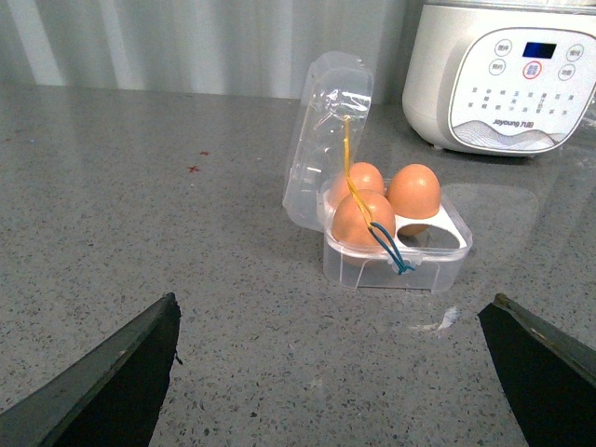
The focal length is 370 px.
Q: what depth is the spot at pixel [318, 212] at
Round it.
A: 25 cm
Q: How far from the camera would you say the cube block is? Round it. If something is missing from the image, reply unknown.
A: unknown
Q: Give a pixel on the box, and its distance along the optical axis in cm. If something is missing from the image, reply unknown.
A: [438, 269], 24 cm
